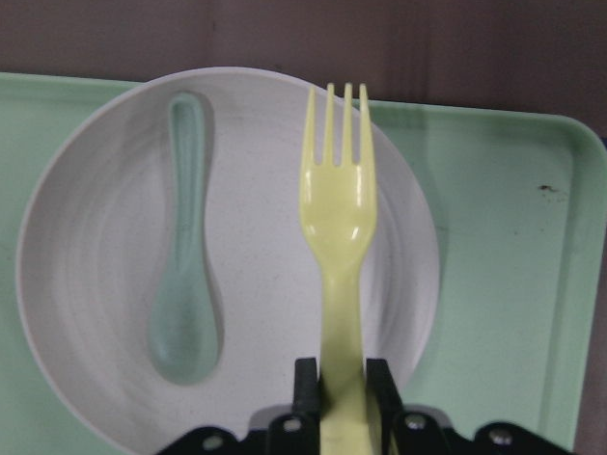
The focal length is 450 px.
Give the range difference of the point at (x=290, y=120) relative to the point at (x=488, y=425). [metres]
=> 0.113 meters
I need to know: is the point at (x=128, y=190) over 0.3 meters from the camera? Return a boolean.
=> false
Looking at this photo, what's the depth of the point at (x=106, y=77) (metres)?
=> 0.227 meters
Give me the direct distance from the point at (x=53, y=381) to the point at (x=68, y=284). [metres]
=> 0.046 meters
Please tell me the depth of the point at (x=68, y=284) as seen from the camera. [metres]
=> 0.228 meters
At what distance from the camera does the point at (x=53, y=381) appear (metres)?
=> 0.212 meters
Estimate the real-world distance between the point at (x=488, y=425) and the point at (x=18, y=369). [metres]
=> 0.234 meters
What's the straight distance from the point at (x=128, y=190) over to the point at (x=290, y=120) (metres)?
=> 0.089 meters
